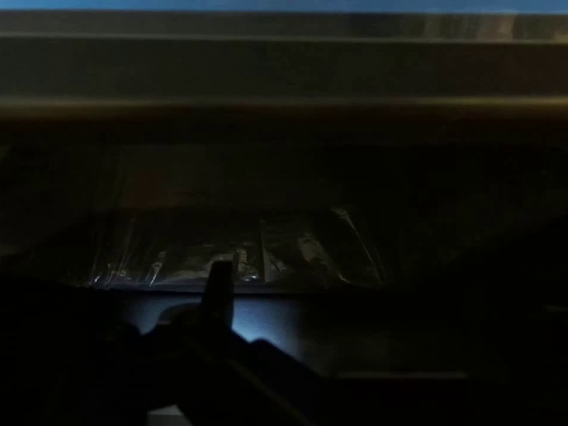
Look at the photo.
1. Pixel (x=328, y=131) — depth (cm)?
10.8 cm
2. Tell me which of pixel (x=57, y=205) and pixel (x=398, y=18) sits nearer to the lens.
Pixel (x=398, y=18)
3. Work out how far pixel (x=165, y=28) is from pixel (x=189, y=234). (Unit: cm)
37.8 cm
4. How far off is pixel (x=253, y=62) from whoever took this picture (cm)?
10.0 cm
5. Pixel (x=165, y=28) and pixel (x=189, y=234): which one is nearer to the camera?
Pixel (x=165, y=28)
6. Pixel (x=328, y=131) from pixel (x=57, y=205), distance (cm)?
33.3 cm
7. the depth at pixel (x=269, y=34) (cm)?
10.2 cm
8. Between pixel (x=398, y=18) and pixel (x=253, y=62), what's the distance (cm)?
3.6 cm
